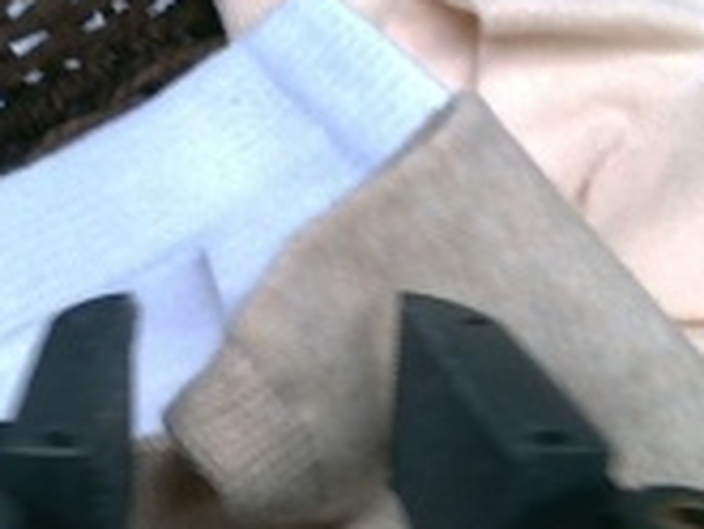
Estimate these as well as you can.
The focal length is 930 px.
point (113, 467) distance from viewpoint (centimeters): 8.1
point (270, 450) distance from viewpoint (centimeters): 9.8
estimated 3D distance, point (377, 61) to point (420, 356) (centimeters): 9.4
